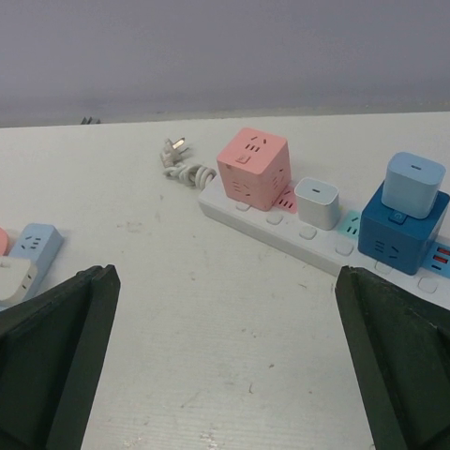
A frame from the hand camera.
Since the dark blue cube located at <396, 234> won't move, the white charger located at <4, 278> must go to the right in the image to meet it.
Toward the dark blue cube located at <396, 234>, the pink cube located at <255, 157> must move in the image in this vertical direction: down.
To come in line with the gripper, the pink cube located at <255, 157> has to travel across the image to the left.
